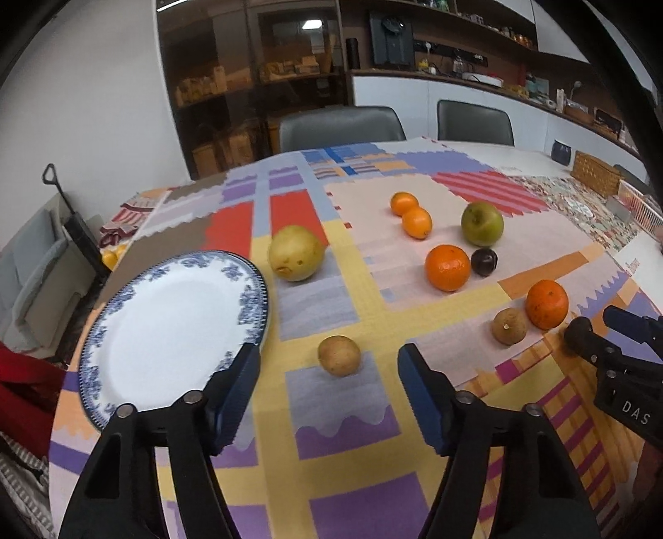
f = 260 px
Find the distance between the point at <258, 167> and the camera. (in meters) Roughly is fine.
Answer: 0.53 m
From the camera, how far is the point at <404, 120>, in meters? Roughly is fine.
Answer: 1.00 m
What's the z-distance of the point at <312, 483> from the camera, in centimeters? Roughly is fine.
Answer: 11 cm
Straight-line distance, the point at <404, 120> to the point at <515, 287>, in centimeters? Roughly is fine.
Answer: 113 cm
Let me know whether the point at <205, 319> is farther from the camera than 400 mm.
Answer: no
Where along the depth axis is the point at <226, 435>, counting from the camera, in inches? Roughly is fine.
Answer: 3 in
